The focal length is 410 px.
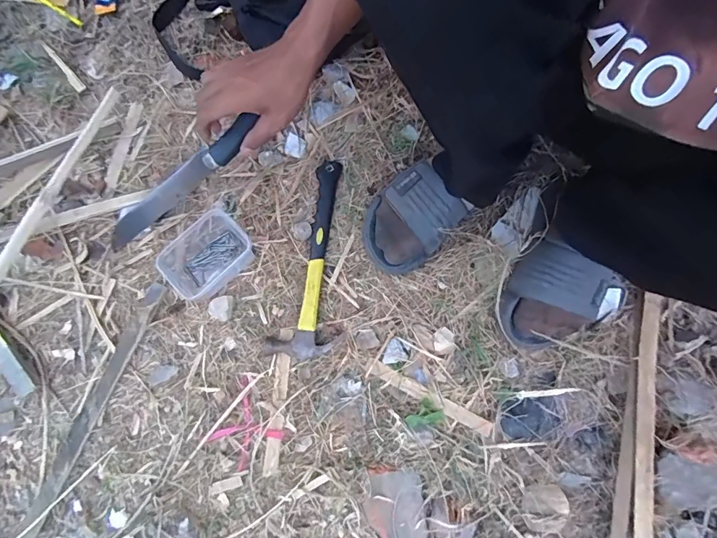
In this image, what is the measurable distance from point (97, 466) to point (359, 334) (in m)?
0.354

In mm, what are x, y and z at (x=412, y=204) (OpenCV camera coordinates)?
(69, -82, 517)

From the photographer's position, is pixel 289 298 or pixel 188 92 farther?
pixel 188 92

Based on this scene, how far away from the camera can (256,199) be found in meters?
0.561

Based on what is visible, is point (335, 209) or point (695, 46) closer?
point (695, 46)

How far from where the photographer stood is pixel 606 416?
519 mm

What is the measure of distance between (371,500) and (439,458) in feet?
0.311

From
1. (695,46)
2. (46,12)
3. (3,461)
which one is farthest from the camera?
(46,12)

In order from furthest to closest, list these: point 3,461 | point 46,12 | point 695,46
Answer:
point 46,12
point 3,461
point 695,46

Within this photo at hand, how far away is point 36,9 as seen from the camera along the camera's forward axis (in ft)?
1.974

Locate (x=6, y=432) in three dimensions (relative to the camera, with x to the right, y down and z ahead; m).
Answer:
(-0.431, 0.200, 0.497)

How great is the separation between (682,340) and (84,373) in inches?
30.79

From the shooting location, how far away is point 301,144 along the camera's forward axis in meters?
0.584

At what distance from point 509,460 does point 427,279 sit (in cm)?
24.7

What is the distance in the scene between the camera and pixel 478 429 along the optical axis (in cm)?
49.7

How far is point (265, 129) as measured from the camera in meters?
0.442

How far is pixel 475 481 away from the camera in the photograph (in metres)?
0.488

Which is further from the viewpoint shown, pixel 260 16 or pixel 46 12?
pixel 46 12

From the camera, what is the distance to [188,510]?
48.0cm

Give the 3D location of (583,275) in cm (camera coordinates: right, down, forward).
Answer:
(27.5, 0.8, 49.6)

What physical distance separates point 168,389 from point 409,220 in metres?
0.370

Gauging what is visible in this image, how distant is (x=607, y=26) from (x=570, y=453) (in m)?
0.490

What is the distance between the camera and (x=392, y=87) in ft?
1.926
